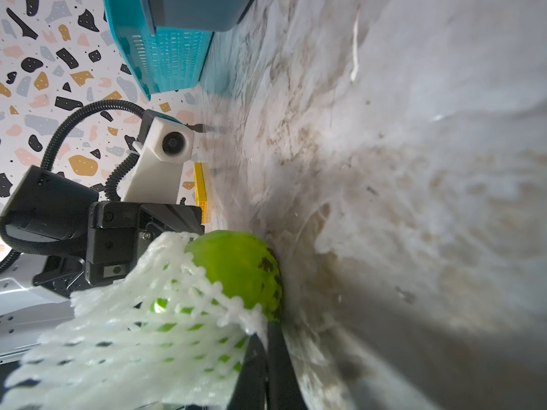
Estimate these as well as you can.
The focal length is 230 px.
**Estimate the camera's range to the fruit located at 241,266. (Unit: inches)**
4.3 in

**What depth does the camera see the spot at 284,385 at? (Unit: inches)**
2.5 in

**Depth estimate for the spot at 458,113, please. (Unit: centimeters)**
4.6 cm

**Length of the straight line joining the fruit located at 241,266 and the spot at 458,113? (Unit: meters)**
0.093 m

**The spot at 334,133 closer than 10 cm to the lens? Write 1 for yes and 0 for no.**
1

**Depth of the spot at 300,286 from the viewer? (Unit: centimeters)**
10.9 cm

